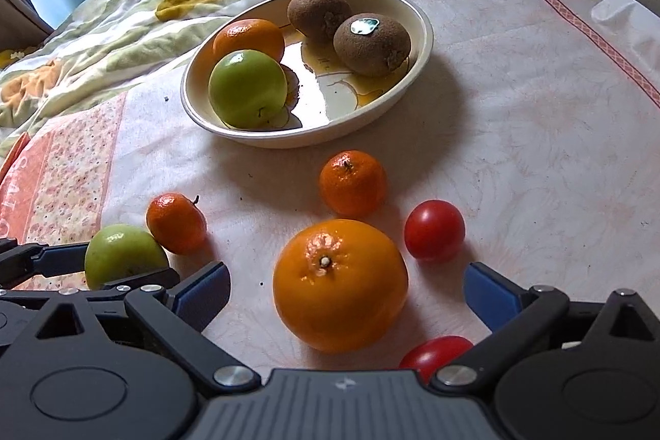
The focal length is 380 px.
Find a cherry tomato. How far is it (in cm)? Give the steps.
Position in the image: (434, 230)
Edges: (434, 199), (434, 263)
Span in the image = 263 − 199 = 64 px
True span ≈ 3.2 cm
Depth = focal length × true span ÷ span in the image = 380 × 3.2 ÷ 64 = 19.0 cm
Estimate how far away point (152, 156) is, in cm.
28.5
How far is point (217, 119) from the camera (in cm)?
26.5
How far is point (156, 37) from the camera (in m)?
0.758
